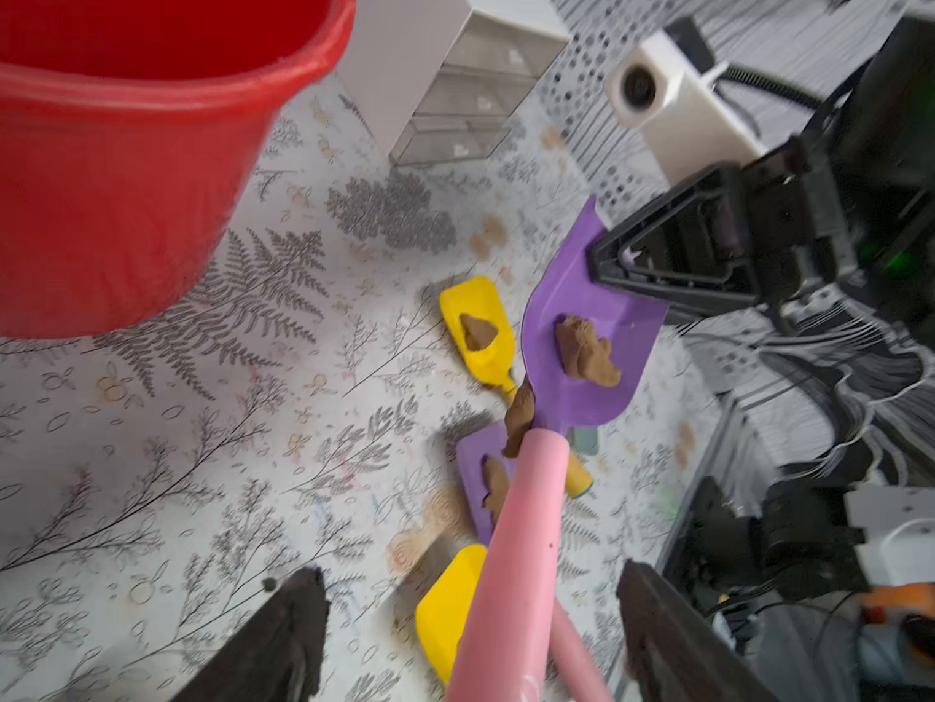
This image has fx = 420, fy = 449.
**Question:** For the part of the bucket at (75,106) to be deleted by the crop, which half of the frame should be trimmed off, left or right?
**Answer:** Left

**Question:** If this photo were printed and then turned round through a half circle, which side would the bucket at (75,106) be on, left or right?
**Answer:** Right

